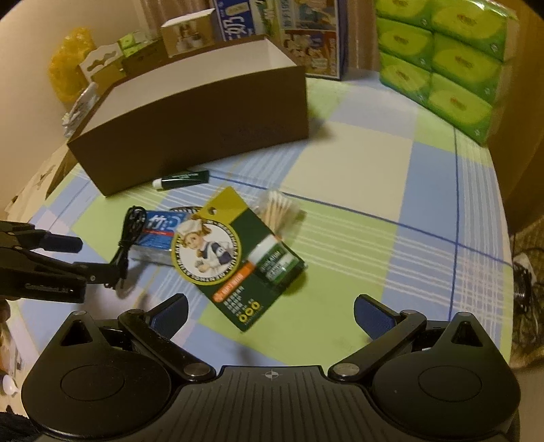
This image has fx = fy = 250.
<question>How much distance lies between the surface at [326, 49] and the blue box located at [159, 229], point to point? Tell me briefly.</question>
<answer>About 465mm, straight-line.</answer>
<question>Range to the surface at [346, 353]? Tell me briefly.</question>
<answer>Maybe 190mm.</answer>
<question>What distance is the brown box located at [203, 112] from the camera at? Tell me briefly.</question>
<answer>It's roughly 284mm from the lens.</answer>
